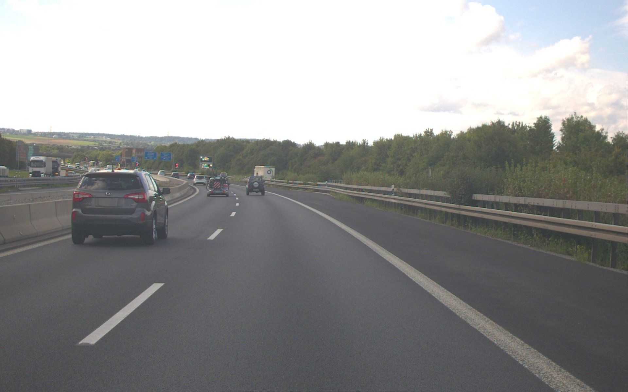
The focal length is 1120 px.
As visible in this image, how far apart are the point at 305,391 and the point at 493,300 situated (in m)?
6.84

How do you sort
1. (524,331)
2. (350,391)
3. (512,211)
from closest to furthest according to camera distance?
(350,391) < (524,331) < (512,211)

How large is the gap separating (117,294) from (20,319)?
2.85m

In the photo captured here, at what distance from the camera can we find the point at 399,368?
924cm

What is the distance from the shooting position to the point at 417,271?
1885 cm

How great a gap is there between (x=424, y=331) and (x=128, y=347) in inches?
122

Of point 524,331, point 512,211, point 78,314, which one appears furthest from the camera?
point 512,211

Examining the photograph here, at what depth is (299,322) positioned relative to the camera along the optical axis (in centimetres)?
1217

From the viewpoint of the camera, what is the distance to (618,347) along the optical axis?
10.5 m

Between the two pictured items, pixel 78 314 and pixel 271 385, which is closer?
pixel 271 385

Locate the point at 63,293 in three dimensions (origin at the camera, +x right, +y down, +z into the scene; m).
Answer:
(-3.22, 1.31, 14.54)

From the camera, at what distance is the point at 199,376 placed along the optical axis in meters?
8.80

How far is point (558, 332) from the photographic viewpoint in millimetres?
11544

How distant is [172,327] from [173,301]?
2.21 metres

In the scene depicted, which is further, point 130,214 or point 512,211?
point 512,211

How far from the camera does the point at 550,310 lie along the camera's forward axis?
1350cm

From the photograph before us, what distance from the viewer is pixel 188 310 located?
518 inches

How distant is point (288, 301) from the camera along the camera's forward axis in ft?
46.2

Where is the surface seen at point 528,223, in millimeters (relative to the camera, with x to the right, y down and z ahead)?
(5727, 824, 29630)

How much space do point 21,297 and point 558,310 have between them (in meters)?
6.74

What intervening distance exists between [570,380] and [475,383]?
760 mm

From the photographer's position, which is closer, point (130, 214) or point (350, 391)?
point (350, 391)

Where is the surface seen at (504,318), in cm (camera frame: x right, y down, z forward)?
(215, 140, 1254)
